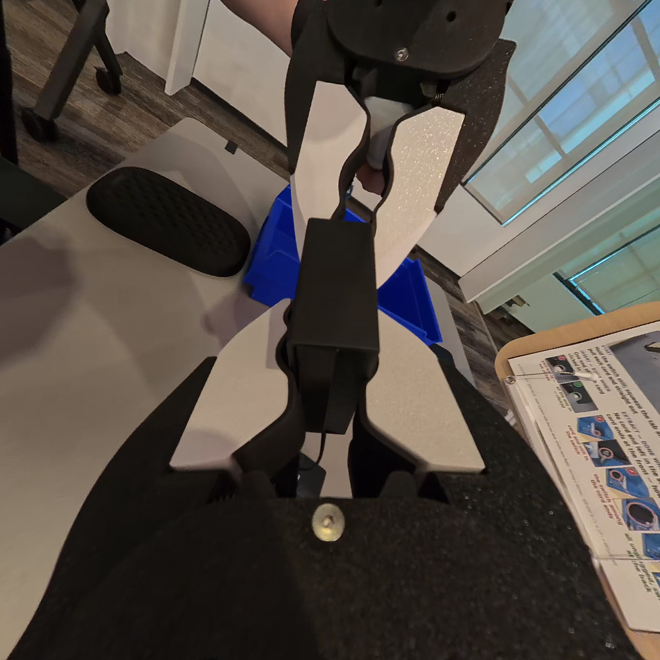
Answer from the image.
Q: Report the depth value at point (447, 4). Answer in meters. Round it.
A: 0.1 m
Q: how far is point (447, 4) from point (280, 70) in real life
Answer in meters. Round it.
A: 2.8 m
Q: For this photo, is point (563, 259) or the black switch at (336, 285) closer to the camera?
A: The black switch at (336, 285)
Q: Who is nearer to the camera, point (628, 23) or point (175, 414)?
A: Point (175, 414)
Q: Compute the depth of point (280, 70) in camera coordinates. Answer in meters. Round it.
A: 2.2 m
Q: What's the camera depth reading for point (613, 79) in meters? Round it.
A: 2.2 m
